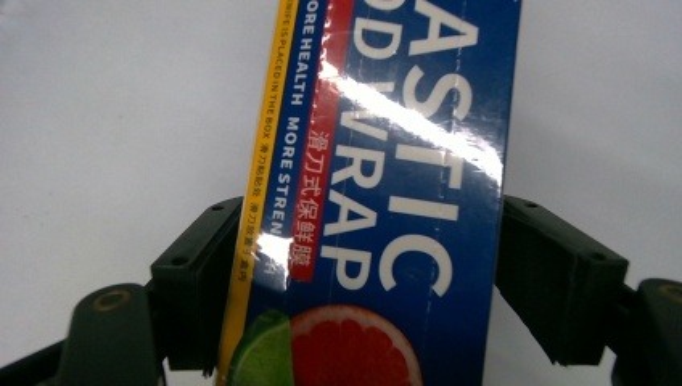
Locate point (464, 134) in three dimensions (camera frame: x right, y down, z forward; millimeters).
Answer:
(25, -12, 69)

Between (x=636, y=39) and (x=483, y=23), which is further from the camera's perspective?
(x=636, y=39)

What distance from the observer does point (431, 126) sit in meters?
0.069

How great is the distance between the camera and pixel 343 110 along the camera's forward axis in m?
0.070

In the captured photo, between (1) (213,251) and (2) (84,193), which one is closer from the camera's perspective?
(1) (213,251)

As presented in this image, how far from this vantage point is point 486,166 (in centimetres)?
6.9

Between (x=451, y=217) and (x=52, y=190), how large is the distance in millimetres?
142

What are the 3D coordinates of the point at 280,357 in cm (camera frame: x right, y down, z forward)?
(-1.1, 3.1, 6.5)

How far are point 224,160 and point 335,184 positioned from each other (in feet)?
0.239

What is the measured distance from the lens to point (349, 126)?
69mm

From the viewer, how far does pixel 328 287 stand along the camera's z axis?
6.7cm

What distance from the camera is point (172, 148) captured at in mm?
128

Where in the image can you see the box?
(402,161)

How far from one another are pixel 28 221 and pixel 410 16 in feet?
0.486

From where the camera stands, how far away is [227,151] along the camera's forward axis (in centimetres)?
12.8

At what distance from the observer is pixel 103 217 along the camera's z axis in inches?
4.99

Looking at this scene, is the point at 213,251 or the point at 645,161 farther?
the point at 645,161

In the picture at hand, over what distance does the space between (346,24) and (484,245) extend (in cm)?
5.2
